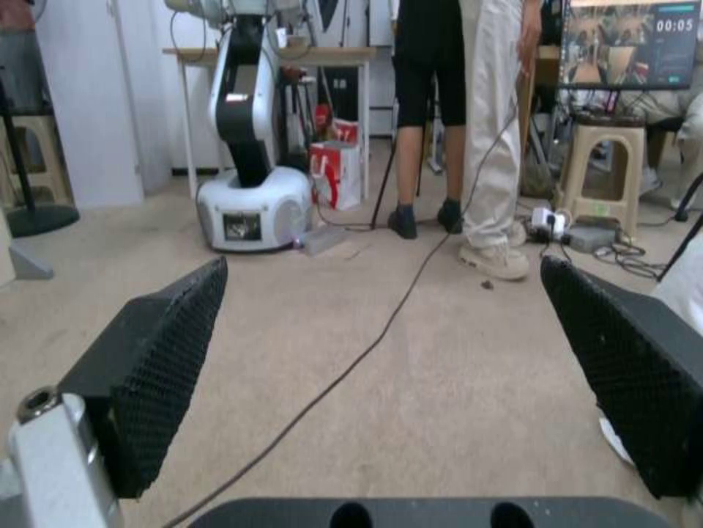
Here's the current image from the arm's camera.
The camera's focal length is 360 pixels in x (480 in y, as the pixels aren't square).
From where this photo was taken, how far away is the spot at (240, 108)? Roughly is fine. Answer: 1.24 metres, roughly.
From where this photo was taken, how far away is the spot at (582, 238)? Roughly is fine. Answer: 1.60 metres, roughly.
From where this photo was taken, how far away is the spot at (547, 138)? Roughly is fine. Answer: 2.47 metres, roughly.
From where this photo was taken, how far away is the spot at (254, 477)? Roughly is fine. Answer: 0.70 metres, roughly.
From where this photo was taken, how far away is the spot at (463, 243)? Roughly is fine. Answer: 1.45 metres, roughly.
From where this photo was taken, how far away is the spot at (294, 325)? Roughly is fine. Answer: 1.08 metres, roughly.
